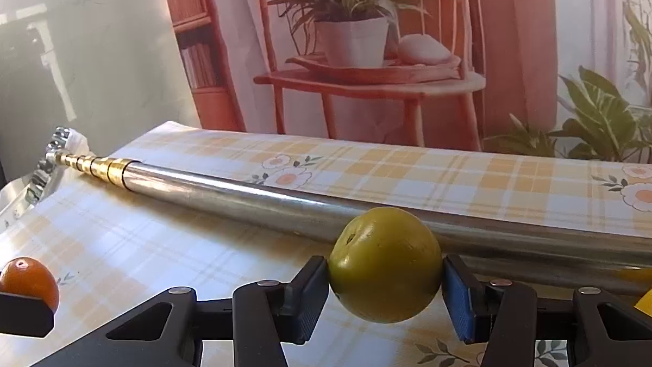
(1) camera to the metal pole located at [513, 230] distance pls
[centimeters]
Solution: 18.2
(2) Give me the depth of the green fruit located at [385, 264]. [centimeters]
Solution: 12.8
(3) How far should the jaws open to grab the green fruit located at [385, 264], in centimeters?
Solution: 3.9
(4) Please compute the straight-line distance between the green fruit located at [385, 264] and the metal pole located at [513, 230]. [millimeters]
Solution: 80
